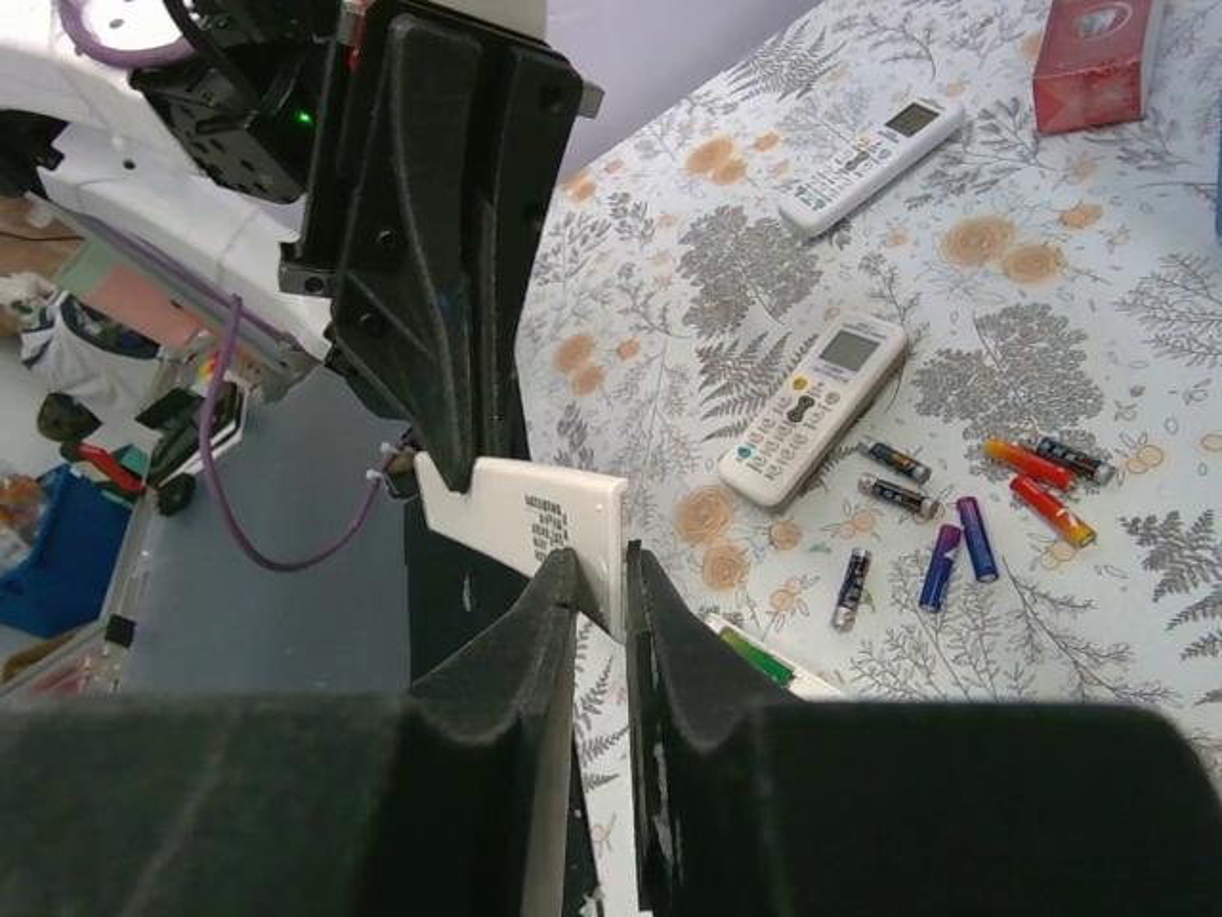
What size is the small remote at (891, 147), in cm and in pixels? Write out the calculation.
Physical size ≈ 13.3 cm
Edge pixels: (789, 226), (951, 101)
Size in the image = √((951 − 789)² + (226 − 101)²) = 205 px
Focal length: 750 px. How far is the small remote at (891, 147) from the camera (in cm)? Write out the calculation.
Depth = focal length × physical size ÷ size in the image = 750 × 13.3 ÷ 205 = 48.7 cm
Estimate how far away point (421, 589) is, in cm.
56.4
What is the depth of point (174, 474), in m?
0.895
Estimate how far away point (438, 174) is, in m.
0.204
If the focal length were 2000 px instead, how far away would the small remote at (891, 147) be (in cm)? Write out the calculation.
Depth = focal length × physical size ÷ size in the image = 2000 × 13.3 ÷ 205 = 129.8 cm
